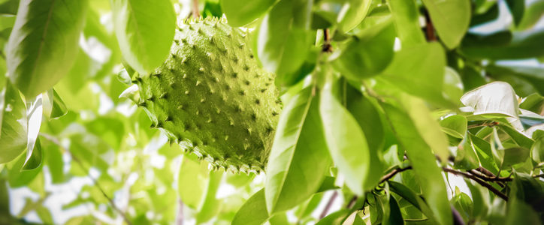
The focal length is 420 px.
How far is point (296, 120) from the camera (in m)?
0.368
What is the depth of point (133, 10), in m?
0.390
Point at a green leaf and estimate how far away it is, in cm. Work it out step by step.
Location: (296, 154)
Edge pixels: (285, 209), (309, 88)
Size in the image = √((309 - 285)² + (209 - 88)²) = 123 px
Actual size ≈ 11.0 cm
Depth = focal length · actual size / size in the image = 420 · 11.0 / 123 = 37.6 cm
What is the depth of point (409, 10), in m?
0.387
